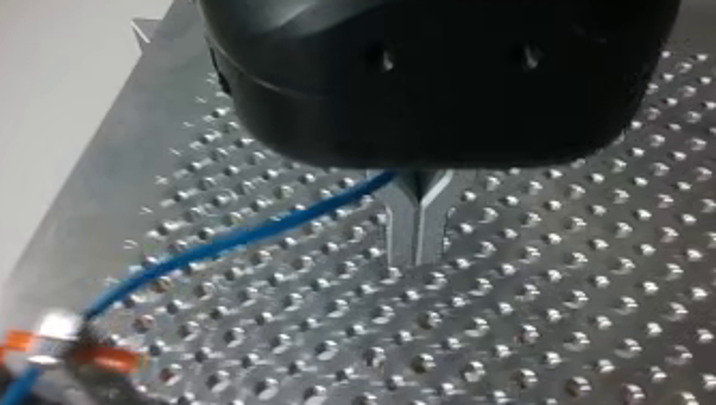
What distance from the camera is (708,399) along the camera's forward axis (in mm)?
249

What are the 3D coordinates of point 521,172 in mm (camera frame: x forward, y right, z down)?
(326, 82, -15)

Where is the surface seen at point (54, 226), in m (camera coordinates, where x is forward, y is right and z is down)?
(0.319, -0.147, 0.011)

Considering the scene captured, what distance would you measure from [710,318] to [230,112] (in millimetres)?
256

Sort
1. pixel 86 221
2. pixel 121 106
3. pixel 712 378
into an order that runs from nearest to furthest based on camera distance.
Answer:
1. pixel 712 378
2. pixel 86 221
3. pixel 121 106

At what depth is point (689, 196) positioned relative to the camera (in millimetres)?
310

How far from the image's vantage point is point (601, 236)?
0.299 meters

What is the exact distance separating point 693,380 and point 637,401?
0.025 meters

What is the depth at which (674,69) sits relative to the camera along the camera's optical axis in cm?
36.6

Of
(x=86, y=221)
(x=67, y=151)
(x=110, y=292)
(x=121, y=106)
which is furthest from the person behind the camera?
(x=67, y=151)

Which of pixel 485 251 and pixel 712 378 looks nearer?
pixel 712 378

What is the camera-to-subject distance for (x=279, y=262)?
0.299 metres

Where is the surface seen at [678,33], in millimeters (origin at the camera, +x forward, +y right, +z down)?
(386, 189, -100)

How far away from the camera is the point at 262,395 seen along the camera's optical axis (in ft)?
0.852

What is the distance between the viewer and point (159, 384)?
265 mm

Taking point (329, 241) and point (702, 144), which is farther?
point (702, 144)

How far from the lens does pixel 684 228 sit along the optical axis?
0.299 metres

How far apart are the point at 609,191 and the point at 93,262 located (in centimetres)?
24.7

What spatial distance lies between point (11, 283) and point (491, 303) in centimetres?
21.6

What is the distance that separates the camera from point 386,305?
0.282 meters

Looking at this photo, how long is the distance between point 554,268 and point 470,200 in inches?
2.07

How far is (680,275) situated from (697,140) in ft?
0.285
